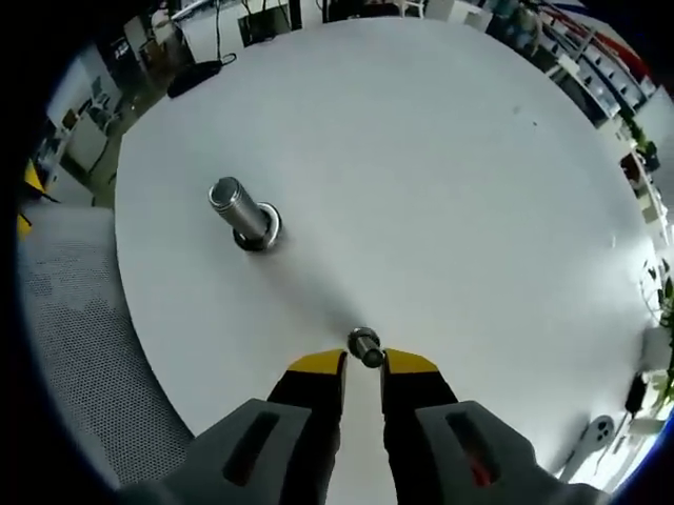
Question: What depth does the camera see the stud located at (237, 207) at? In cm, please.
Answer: 10.1cm

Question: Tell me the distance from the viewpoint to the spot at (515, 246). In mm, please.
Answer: 165mm

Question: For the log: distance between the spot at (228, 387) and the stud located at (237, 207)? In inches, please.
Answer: 5.1in

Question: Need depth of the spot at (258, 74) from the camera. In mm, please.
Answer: 224mm

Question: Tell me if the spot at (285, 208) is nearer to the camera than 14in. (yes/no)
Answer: yes

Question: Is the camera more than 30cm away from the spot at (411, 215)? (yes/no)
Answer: no

